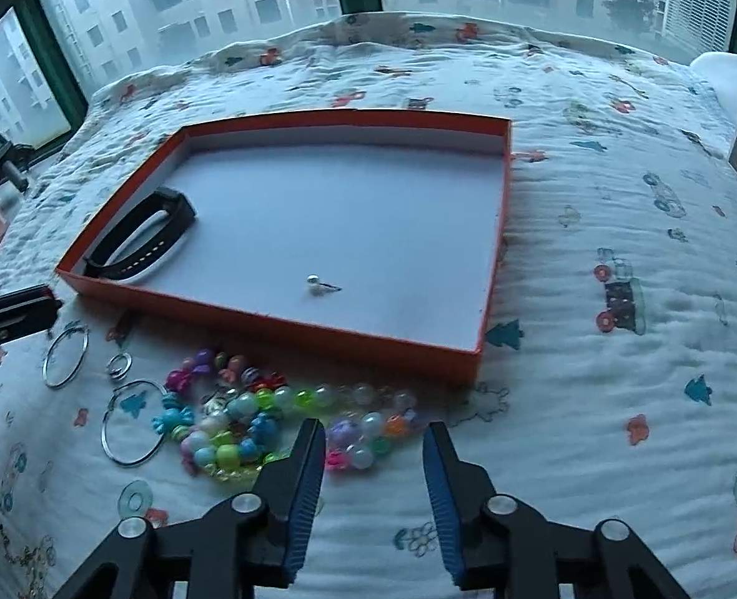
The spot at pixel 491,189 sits 23 cm from the camera.
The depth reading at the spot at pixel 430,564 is 11 cm.
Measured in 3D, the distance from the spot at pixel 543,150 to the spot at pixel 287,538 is 29 cm.
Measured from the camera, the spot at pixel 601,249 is 19 cm away.
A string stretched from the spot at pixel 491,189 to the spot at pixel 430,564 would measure 21 cm.
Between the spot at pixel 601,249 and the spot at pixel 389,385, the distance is 14 cm.
